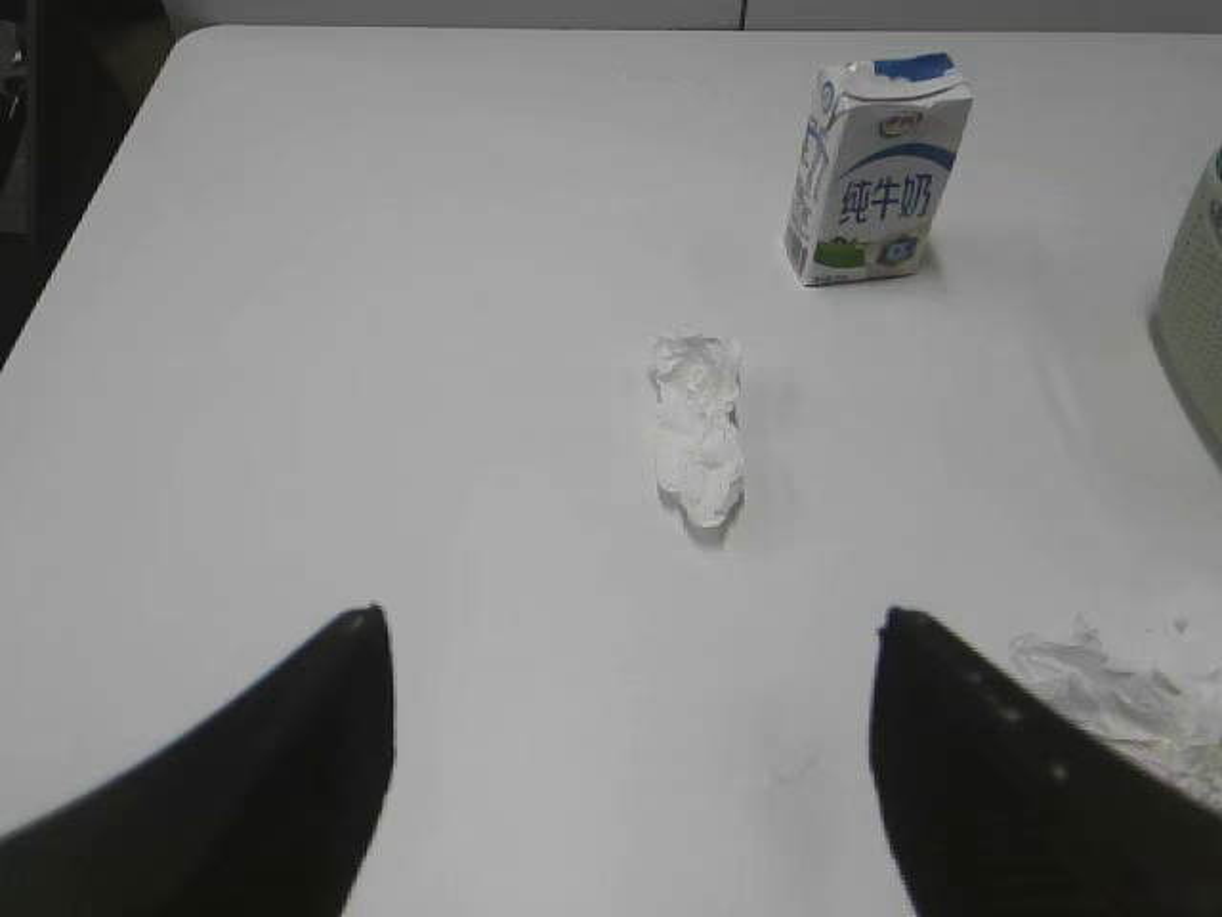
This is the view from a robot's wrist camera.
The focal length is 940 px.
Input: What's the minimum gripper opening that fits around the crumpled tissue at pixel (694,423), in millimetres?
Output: Looks like 37 millimetres.
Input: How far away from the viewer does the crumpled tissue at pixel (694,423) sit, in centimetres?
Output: Around 41.1 centimetres.
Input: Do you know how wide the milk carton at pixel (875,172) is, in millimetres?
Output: 73 millimetres
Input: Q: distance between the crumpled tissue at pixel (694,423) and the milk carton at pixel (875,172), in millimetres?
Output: Somewhere around 152 millimetres.
